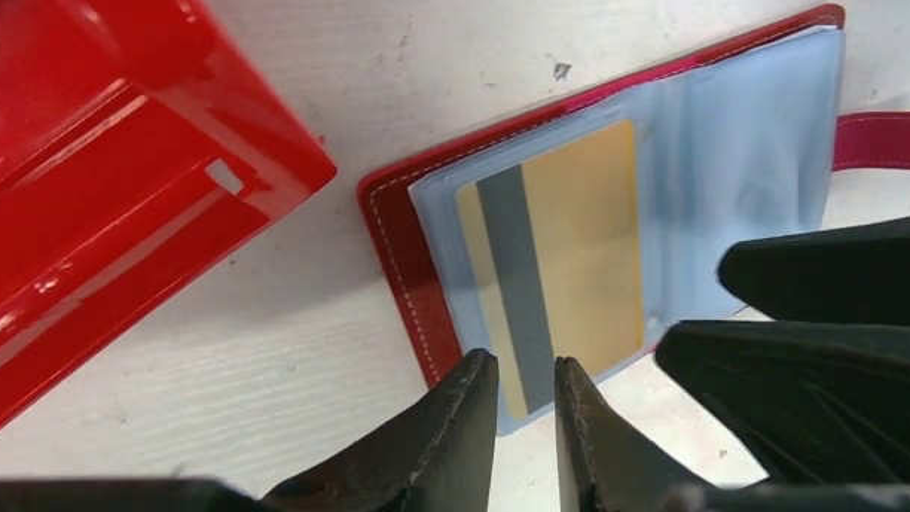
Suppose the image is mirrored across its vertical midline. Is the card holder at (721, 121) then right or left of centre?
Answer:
Left.
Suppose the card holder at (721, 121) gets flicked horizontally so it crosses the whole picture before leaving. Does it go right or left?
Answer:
Left.
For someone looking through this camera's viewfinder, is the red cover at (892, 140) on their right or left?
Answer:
Right.
